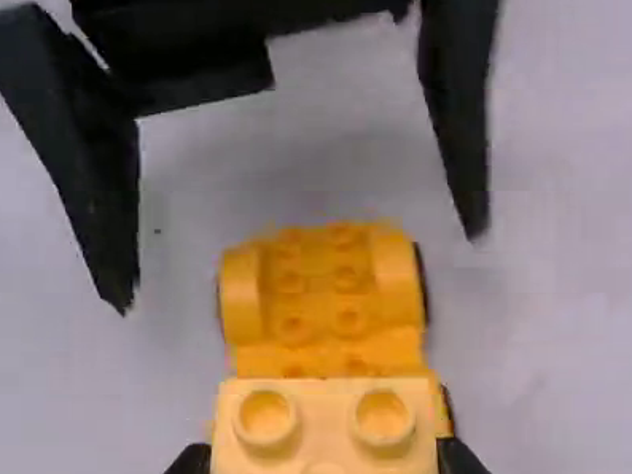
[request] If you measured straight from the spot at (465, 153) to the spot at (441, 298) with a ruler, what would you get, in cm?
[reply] 5.9
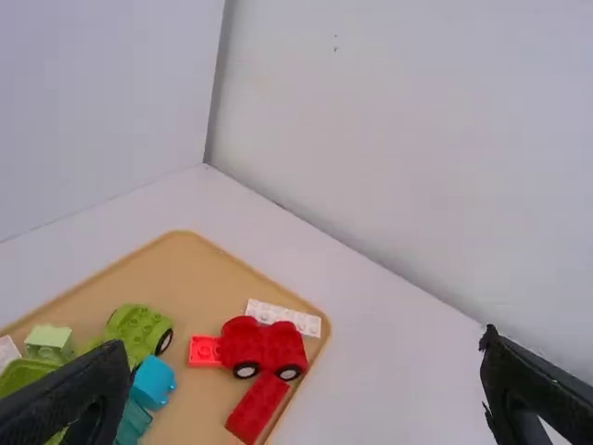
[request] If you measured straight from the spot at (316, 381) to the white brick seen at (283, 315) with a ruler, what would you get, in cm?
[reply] 8.8
